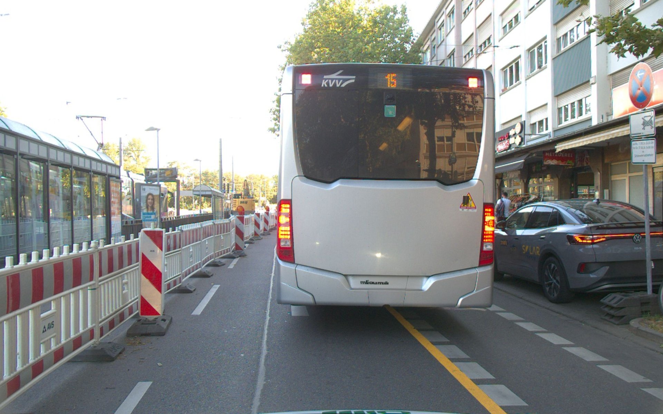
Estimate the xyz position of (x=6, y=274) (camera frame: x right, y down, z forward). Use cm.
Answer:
(-221, 45, 372)

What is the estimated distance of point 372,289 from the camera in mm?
6206

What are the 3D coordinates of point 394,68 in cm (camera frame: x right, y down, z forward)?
(64, -145, 627)

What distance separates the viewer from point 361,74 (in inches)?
243

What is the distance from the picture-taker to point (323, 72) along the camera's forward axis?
6231 millimetres

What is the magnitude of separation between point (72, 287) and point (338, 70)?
11.3 feet

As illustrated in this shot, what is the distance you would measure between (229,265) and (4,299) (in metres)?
10.6

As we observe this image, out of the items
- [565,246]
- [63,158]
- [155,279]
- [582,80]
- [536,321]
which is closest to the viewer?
[155,279]

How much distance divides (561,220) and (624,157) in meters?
10.9

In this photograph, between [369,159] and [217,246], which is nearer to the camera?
[369,159]

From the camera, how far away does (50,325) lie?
446 cm

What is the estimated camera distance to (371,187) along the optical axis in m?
6.21

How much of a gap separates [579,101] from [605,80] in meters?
3.79

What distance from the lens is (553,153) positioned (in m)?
20.5

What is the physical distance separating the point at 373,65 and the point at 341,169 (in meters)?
1.22

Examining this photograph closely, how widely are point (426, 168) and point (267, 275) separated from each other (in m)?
6.79

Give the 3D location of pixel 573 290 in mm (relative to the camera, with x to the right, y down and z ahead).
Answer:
(3707, 1301, 8742)

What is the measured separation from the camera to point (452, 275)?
20.4ft

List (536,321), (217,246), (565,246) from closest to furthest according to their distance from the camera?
1. (536,321)
2. (565,246)
3. (217,246)

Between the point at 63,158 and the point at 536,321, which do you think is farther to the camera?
the point at 63,158

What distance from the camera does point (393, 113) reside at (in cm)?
625

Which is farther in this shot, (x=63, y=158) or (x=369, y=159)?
(x=63, y=158)

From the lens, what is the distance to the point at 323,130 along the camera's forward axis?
245 inches
